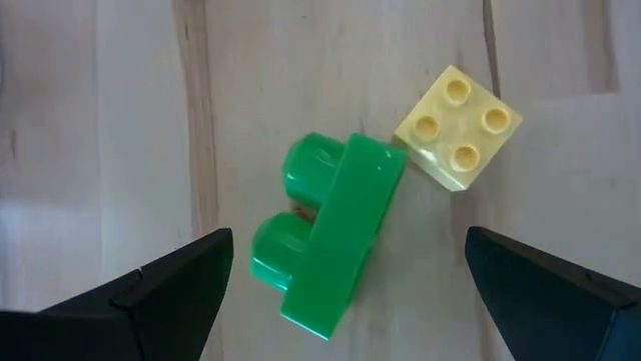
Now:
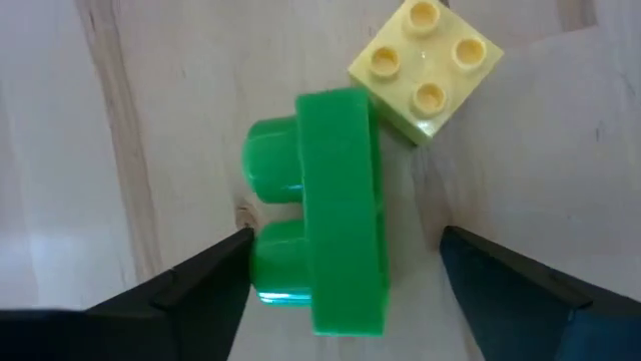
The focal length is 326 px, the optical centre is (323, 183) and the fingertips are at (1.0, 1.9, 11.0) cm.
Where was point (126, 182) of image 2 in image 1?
[196, 171]
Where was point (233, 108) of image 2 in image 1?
[299, 122]
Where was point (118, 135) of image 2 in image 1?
[195, 131]
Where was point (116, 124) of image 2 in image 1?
[194, 123]
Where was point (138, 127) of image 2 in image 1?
[214, 127]
